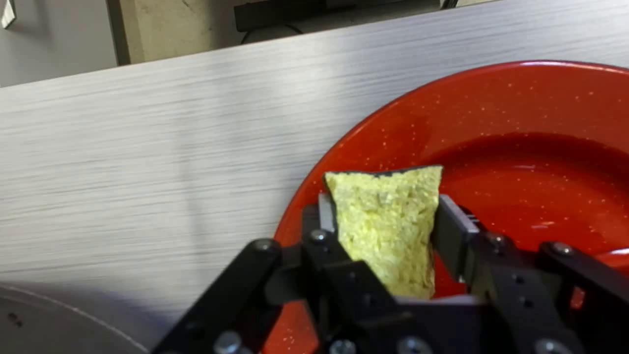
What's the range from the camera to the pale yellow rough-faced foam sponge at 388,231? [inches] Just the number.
6.0
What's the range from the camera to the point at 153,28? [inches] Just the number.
44.1
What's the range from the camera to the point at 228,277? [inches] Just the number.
4.1
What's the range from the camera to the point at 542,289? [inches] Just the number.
3.7
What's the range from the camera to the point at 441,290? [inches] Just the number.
7.1
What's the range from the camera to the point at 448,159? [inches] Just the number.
6.6
